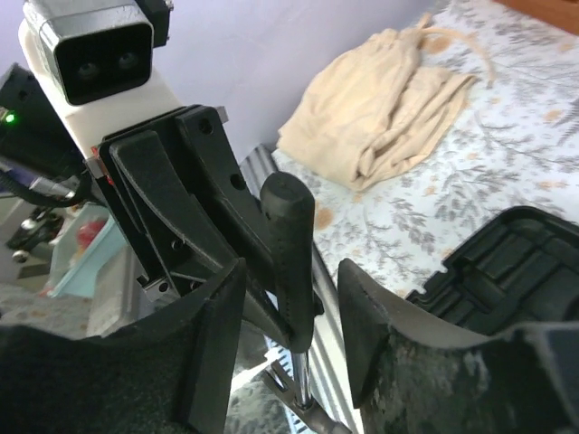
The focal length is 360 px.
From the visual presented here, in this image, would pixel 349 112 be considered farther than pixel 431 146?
Yes

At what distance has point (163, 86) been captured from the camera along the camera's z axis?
0.608 feet

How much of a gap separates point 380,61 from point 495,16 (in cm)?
18.0

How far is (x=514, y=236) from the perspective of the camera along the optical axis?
36.7 centimetres

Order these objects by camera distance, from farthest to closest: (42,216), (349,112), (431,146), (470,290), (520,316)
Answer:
(42,216)
(349,112)
(431,146)
(470,290)
(520,316)

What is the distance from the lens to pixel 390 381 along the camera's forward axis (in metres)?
0.07

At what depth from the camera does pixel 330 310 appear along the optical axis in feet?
1.63

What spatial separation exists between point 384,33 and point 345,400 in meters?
0.59

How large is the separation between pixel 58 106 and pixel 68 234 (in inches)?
34.95

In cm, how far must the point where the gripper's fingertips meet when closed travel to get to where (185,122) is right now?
8.8

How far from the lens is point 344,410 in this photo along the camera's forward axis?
42.0 cm

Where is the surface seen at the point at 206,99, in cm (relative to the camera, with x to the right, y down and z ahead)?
(-17.4, -24.8, 71.6)

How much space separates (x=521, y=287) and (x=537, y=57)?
0.33 meters

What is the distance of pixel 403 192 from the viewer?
1.663 feet

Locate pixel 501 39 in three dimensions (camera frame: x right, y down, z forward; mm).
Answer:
(308, -268, 515)

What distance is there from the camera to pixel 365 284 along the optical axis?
0.11 m

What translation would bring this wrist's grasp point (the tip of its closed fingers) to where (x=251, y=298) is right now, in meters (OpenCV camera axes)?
(-0.018, 0.017, 0.015)

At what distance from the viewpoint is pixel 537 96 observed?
1.447ft

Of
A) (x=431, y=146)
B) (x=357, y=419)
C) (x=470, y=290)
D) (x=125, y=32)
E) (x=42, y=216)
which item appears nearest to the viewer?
(x=125, y=32)

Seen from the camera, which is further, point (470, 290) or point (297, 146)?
point (297, 146)

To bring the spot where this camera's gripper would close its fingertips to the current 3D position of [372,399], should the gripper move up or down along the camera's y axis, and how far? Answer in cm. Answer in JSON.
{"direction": "down", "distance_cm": 2.5}

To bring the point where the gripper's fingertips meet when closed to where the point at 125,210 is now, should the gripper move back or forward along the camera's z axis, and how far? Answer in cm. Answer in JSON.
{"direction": "forward", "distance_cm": 3.9}

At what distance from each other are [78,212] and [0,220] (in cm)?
52.5

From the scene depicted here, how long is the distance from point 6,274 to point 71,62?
6.668ft

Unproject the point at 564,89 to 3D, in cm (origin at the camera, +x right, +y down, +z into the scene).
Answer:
(32.9, -15.9, 42.3)

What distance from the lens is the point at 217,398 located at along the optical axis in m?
0.10

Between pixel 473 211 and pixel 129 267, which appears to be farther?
pixel 129 267
